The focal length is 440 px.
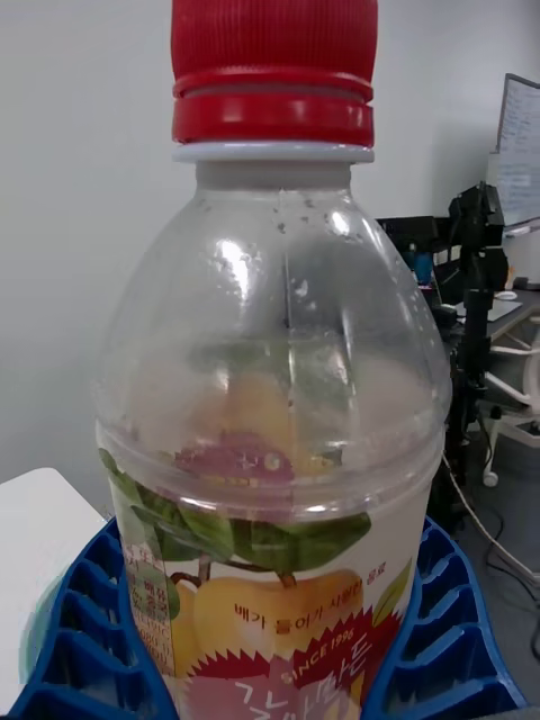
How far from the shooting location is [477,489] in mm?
1951

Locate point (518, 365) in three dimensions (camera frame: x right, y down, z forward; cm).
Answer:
(114.2, 0.7, 198.3)

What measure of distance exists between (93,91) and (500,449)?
2300mm

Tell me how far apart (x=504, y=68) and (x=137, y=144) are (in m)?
2.79

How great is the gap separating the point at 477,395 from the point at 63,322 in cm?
115.6

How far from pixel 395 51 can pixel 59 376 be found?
6.888 ft

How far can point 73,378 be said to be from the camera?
1.40 m

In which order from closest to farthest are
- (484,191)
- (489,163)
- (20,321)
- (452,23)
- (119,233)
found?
(484,191) → (20,321) → (119,233) → (452,23) → (489,163)

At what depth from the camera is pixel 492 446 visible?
209.5cm

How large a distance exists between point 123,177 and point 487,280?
1.14 meters

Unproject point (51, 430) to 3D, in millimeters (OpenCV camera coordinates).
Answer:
(-677, 211, 1389)

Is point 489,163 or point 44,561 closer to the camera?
point 44,561

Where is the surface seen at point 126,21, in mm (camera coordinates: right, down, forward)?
(-395, -971, 1239)

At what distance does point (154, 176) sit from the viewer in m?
1.41

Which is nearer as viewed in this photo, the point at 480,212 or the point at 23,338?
the point at 480,212

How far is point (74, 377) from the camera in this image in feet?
4.59

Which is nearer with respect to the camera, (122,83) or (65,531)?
(65,531)

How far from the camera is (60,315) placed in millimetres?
1317

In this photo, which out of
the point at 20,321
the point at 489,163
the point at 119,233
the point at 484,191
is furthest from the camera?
the point at 489,163

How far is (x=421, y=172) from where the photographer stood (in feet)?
8.12

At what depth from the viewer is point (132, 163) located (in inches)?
53.07

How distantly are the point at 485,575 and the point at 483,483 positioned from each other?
547 mm

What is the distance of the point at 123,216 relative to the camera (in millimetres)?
1373
